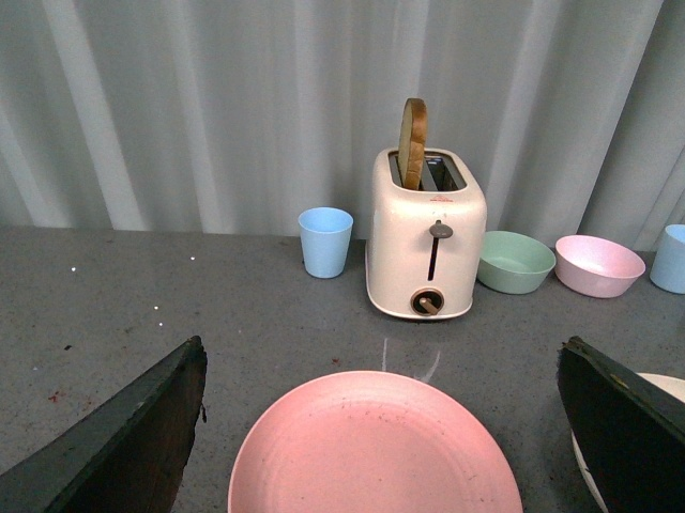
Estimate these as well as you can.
sensor-to-spot at 409,31 distance: 0.562 m.
pixel of the pink plate: 375,450
the spot at 194,488 z-depth: 0.358 m.
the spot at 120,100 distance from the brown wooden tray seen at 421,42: Not visible.
